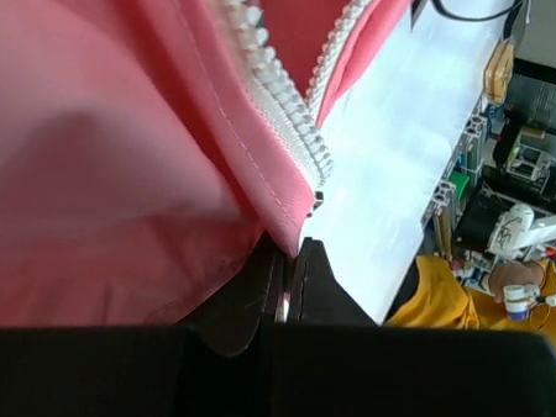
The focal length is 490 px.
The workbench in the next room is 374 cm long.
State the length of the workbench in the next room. The workbench in the next room is 374 cm long.
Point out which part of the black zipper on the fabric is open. The zipper is white, not black, and its open part is toward the top of the photo.
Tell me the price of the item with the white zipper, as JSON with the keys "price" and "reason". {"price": null, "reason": "The photo can't show what the item cost."}
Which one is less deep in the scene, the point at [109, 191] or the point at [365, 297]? In this photo, of the point at [109, 191] and the point at [365, 297], the one closer to the camera is the point at [109, 191].
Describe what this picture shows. A black gripper is at the edge of a pinkish-red fabric item with a partly open white zipper, over a white surface with a cluttered room in the background.
